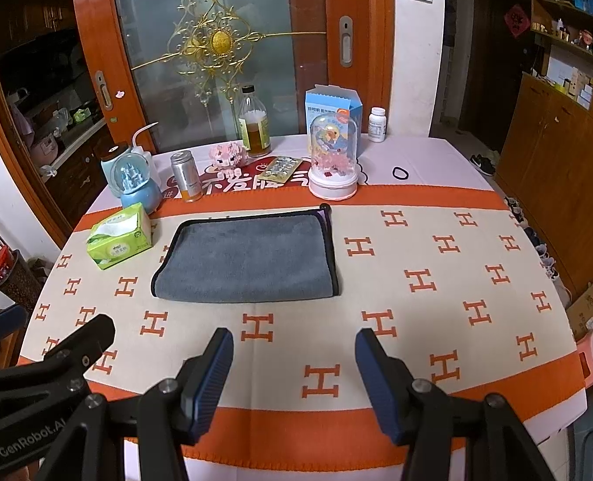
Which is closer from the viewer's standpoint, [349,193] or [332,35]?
[349,193]

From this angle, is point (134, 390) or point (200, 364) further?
point (134, 390)

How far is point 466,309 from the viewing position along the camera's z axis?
1.164ft

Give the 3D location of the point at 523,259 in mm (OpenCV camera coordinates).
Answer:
(475, 27, 411)

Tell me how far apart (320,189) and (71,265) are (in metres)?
0.608

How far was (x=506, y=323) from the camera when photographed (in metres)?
0.326

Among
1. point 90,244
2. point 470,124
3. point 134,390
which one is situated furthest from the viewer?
point 470,124

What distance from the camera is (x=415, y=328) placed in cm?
34.4

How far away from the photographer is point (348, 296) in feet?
1.283

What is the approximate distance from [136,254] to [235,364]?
1.053 ft

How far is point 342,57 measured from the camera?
642mm

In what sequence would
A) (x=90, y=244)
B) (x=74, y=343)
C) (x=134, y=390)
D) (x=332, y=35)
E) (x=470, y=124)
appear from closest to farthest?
(x=74, y=343) → (x=134, y=390) → (x=90, y=244) → (x=332, y=35) → (x=470, y=124)

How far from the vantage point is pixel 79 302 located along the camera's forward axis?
400mm

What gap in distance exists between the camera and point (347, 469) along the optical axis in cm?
22.0

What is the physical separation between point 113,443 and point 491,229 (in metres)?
0.649

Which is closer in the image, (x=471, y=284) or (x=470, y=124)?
(x=471, y=284)

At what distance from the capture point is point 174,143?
0.840 metres

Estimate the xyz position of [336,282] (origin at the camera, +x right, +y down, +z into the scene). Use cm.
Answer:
(5.8, 6.0, 37.7)

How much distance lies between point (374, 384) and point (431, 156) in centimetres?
75.8

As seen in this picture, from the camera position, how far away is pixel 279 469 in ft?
0.739

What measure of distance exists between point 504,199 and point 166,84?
225.8 centimetres

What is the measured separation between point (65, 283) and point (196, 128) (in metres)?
0.639

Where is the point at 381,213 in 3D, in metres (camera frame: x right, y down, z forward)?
(0.169, -0.055, 0.515)
